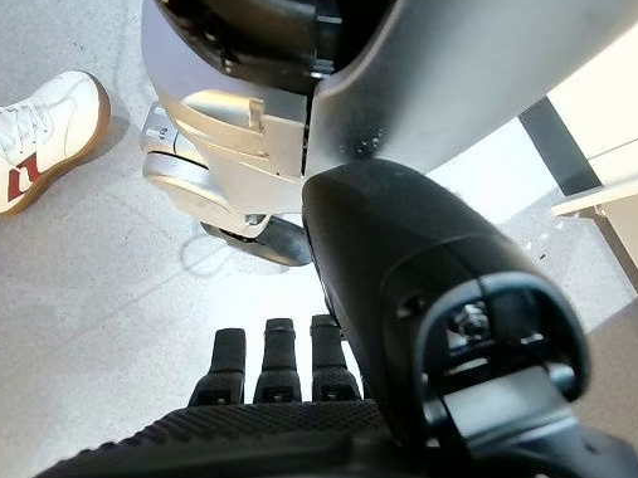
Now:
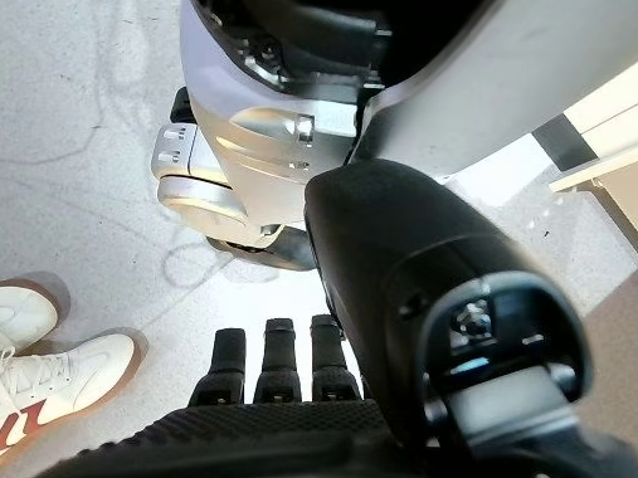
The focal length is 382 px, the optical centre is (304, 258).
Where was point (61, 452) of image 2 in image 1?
[31, 417]
